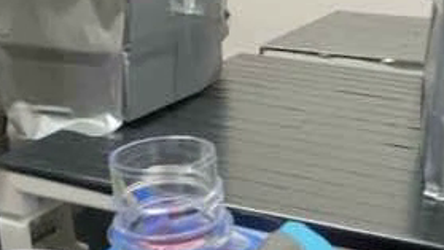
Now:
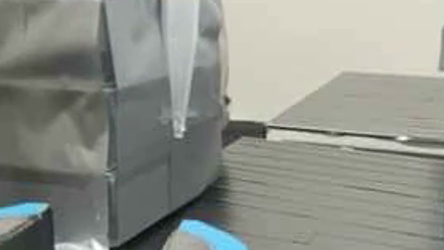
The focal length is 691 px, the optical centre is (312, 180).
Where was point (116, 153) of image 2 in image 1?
[131, 35]
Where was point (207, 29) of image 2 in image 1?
out of view
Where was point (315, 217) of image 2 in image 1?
[306, 110]
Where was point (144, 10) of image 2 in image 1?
out of view
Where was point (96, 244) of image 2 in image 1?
[110, 118]
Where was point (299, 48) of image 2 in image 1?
out of view
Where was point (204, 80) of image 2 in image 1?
out of view
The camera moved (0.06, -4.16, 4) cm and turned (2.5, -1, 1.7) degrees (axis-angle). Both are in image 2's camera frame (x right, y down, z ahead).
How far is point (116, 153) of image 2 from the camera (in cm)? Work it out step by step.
Match in image 1: (131, 35)
Lens distortion: small
Without the rotation = (131, 35) rotated by (-2.5, 1, -1.7) degrees = (141, 72)
Shift in y = 72 - 153 = -81 px
Pixels from centre = 72 - 180 = -108 px
Depth = (focal length · move down - pixels from centre · move ahead) / shift = (691 · (-4.16) - (-108) · 4) / (-81) = (-2874.56 - (-432)) / (-81) = -2442.56 / (-81) = 30.2 cm
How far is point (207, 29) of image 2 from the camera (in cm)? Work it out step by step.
Match in image 1: out of view, so can't triangulate
Depth by eye ≈ 35.8 cm
